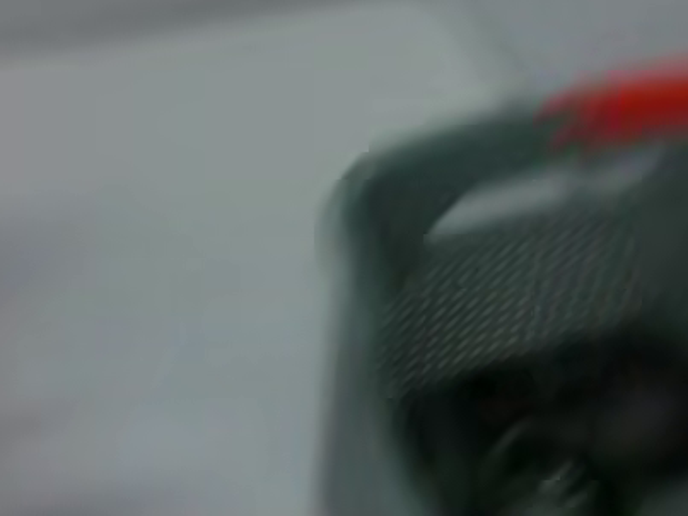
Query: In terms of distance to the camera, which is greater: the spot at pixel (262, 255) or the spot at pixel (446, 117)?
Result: The spot at pixel (446, 117).
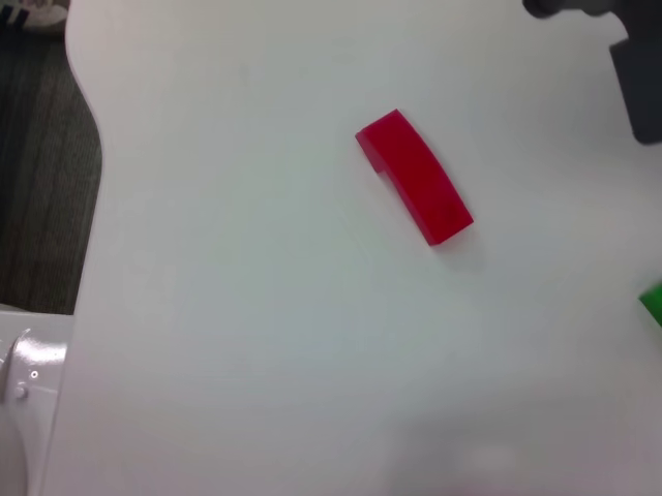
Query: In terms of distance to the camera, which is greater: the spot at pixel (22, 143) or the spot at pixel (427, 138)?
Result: The spot at pixel (22, 143).
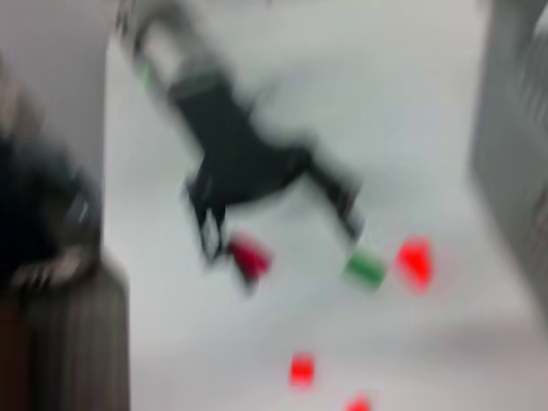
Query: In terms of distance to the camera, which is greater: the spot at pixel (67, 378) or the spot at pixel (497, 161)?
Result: The spot at pixel (67, 378).
